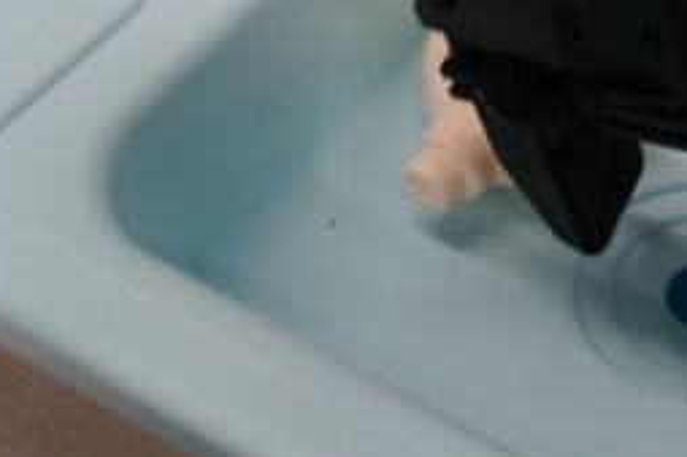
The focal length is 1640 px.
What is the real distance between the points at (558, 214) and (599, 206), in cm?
1.2
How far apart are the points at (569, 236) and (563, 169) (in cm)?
2.3
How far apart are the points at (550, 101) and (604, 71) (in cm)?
2.7
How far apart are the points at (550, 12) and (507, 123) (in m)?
0.038
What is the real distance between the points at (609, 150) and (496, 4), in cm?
5.1
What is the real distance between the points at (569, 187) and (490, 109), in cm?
2.7
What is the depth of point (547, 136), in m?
0.325
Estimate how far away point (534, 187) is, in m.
0.339
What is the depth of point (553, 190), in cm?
33.6
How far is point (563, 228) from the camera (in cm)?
34.9
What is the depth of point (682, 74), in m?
0.289
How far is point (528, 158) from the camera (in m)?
0.329
